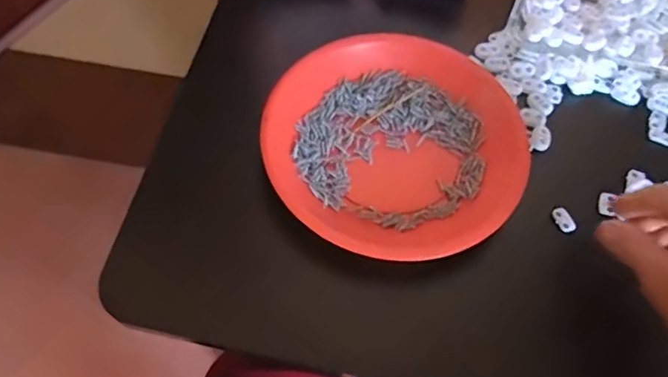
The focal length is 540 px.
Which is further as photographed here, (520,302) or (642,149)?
(642,149)

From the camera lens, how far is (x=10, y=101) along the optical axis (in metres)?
1.399

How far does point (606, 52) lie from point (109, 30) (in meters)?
1.656

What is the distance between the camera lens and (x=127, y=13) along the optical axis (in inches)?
69.54

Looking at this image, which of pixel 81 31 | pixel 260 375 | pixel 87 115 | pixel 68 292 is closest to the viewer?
pixel 260 375

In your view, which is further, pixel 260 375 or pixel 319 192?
pixel 260 375

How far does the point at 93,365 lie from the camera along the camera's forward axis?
3.775 ft

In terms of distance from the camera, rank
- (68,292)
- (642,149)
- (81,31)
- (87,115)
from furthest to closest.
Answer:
(81,31) > (87,115) > (68,292) > (642,149)

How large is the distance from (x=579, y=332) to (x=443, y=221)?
0.396 ft

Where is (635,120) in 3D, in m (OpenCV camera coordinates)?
(0.253, -0.057, 0.455)

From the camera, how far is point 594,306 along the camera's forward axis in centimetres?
38.0

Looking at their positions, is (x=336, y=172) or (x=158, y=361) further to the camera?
(x=158, y=361)

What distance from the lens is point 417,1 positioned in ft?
1.690

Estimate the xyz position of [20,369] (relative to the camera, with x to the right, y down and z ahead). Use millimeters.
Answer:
(-666, 383, 1115)

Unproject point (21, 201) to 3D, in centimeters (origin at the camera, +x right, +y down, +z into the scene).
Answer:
(-66.9, 2.8, 113.6)

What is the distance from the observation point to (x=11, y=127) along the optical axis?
1.408 m

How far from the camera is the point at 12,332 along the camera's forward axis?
1123 millimetres

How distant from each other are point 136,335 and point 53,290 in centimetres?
20.2

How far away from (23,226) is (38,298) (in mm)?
158

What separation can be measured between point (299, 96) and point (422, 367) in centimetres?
22.7

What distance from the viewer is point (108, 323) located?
116.2 centimetres

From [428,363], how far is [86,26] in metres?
1.658

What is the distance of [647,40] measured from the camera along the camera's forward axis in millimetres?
473
